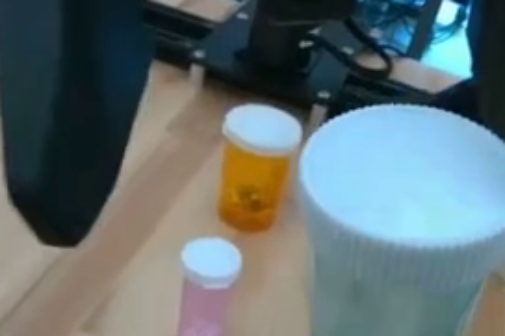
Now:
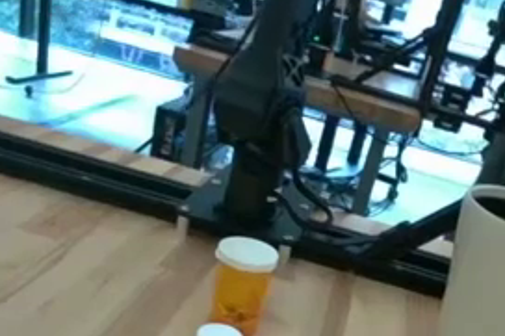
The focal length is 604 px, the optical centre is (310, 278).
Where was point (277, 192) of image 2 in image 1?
[314, 33]
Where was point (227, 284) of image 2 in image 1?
[236, 168]
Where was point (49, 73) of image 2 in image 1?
out of view
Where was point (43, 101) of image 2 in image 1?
out of view
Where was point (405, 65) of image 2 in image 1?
out of view
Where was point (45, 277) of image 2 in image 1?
hidden
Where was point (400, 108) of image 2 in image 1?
out of view
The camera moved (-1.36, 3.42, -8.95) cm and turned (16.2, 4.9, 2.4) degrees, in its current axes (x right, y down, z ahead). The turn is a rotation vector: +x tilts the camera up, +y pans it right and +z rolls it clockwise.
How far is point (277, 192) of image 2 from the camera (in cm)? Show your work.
In image 1: (314, 33)
Lens distortion: small
With the camera's turn undone = (314, 33) rotated by (-16.2, -4.9, -2.4) degrees = (257, 216)
Parallax in y = 216 − 192 = 24 px
Pixels from centre = 216 − 278 = -62 px
Depth = (focal length × move down − pixels from centre × move ahead) ÷ parallax = (604 × 3.42 − (-62) × (-8.95)) ÷ 24 = (2065.68 − 554.9) ÷ 24 = 1510.78 ÷ 24 = 62.9 cm
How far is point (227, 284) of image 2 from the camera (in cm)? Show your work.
In image 1: (236, 168)
Lens distortion: small
With the camera's turn undone = (236, 168) rotated by (-16.2, -4.9, -2.4) degrees = (183, 344)
Parallax in y = 344 − 284 = 60 px
Pixels from centre = 344 − 278 = 66 px
Depth = (focal length × move down − pixels from centre × move ahead) ÷ parallax = (604 × 3.42 − 66 × (-8.95)) ÷ 60 = (2065.68 − (-590.7)) ÷ 60 = 2656.38 ÷ 60 = 44.3 cm
